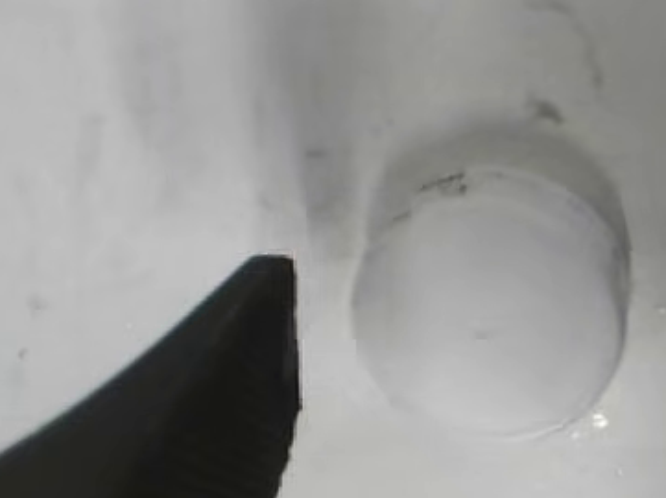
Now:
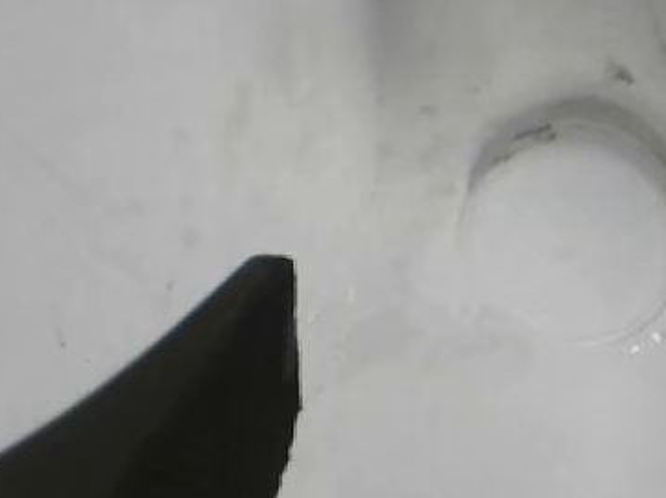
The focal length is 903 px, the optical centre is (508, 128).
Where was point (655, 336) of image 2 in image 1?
[598, 419]
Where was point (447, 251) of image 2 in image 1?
[345, 323]
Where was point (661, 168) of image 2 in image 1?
[597, 223]
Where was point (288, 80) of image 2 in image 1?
[144, 119]
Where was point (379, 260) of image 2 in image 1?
hidden
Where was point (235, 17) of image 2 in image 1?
[75, 43]
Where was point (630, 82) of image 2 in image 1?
[557, 120]
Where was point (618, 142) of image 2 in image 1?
[545, 193]
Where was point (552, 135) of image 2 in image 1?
[463, 187]
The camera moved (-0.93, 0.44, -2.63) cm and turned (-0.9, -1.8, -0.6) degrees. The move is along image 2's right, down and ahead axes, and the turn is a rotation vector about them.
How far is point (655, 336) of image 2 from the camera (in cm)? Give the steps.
Same point in image 1: (598, 419)
Lens distortion: small
With the camera's turn undone = (598, 419) rotated by (0.9, 1.8, 0.6) degrees = (623, 405)
Parallax in y = 405 - 336 = 69 px
Pixels from centre = 405 - 128 = 277 px
Depth = (focal length * move down - pixels from centre * move ahead) / parallax = (903 * 0.44 - 277 * (-2.63)) / 69 = (397.32 - (-728.51)) / 69 = 1125.83 / 69 = 16.3 cm
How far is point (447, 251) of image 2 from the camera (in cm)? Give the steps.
Same point in image 1: (345, 323)
Lens distortion: small
With the camera's turn undone = (345, 323) rotated by (0.9, 1.8, 0.6) degrees = (373, 306)
Parallax in x = 373 - 447 = -74 px
Pixels from centre = 373 - 508 = -135 px
Depth = (focal length * move right - pixels from centre * move ahead) / parallax = (903 * (-0.93) - (-135) * (-2.63)) / (-74) = (-839.79 - 355.05) / (-74) = -1194.84 / (-74) = 16.1 cm
